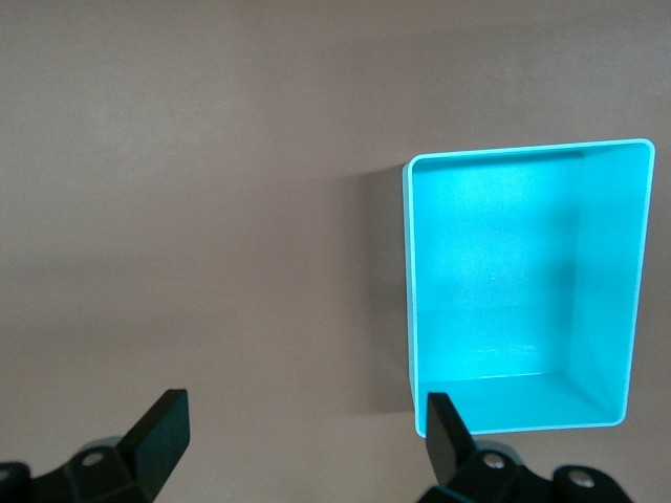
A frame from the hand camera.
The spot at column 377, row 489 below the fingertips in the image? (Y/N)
Y.

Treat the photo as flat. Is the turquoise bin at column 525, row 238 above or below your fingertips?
Above.

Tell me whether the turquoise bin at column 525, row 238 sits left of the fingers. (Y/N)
N.

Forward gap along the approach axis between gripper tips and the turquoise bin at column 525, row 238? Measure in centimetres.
36

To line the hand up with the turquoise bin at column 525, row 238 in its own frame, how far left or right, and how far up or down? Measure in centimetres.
right by 25 and up by 4

